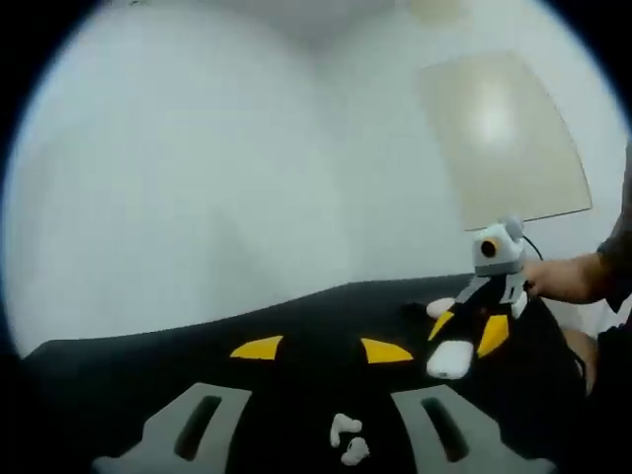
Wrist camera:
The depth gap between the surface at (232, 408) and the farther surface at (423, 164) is 660 mm.
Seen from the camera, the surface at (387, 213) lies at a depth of 830 mm.
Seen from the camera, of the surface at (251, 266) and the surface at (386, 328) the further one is the surface at (251, 266).
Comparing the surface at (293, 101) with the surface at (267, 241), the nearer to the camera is the surface at (267, 241).
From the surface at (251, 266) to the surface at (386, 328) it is 447 mm.
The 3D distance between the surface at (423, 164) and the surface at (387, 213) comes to 254 mm.
